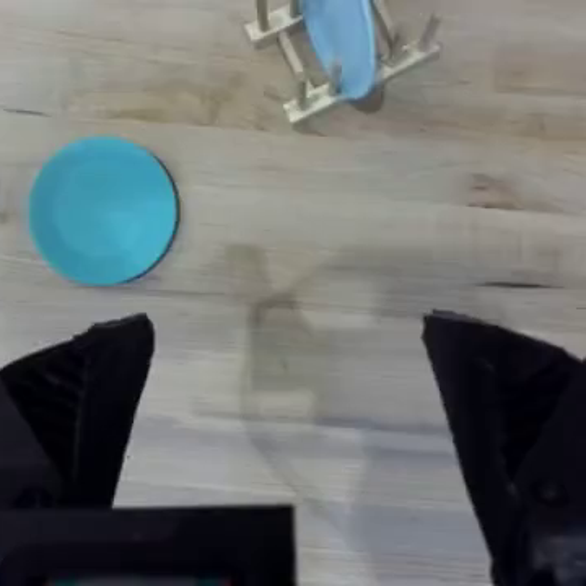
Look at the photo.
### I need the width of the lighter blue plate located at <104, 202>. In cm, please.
11.6

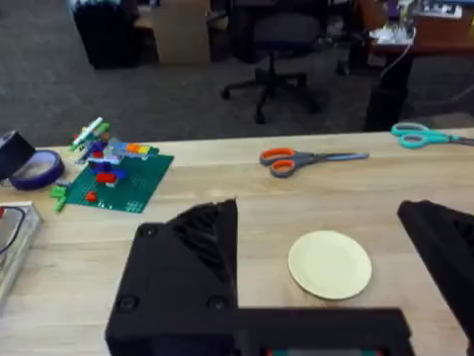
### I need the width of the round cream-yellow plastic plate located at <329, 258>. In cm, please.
11.3

